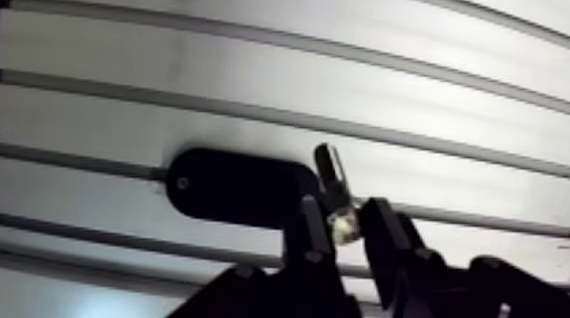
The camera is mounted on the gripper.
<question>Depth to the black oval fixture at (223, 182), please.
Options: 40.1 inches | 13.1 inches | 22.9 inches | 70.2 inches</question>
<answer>13.1 inches</answer>
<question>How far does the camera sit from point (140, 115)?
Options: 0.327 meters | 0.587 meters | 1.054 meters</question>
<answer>0.327 meters</answer>
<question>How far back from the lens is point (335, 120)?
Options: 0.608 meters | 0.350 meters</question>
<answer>0.350 meters</answer>
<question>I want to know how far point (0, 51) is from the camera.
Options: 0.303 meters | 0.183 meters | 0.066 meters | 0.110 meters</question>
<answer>0.303 meters</answer>
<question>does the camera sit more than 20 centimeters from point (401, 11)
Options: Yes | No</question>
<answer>Yes</answer>
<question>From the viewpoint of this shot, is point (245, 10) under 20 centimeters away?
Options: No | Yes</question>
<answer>No</answer>
